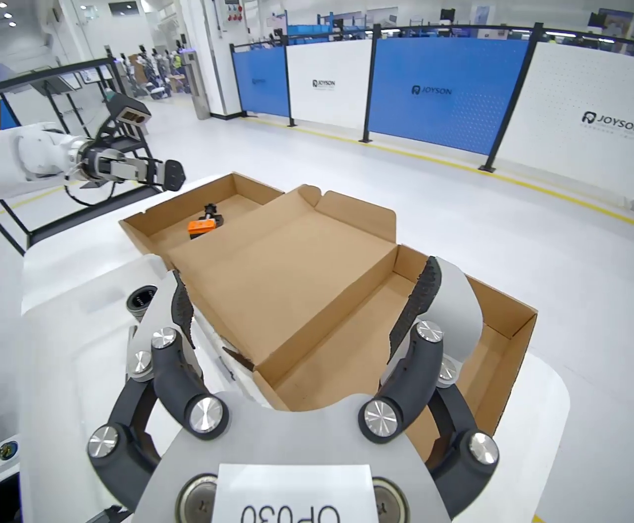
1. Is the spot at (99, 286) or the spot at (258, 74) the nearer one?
the spot at (99, 286)
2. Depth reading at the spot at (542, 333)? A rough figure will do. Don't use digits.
one hundred six centimetres
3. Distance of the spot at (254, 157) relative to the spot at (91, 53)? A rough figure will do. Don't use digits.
four hundred twenty-four centimetres
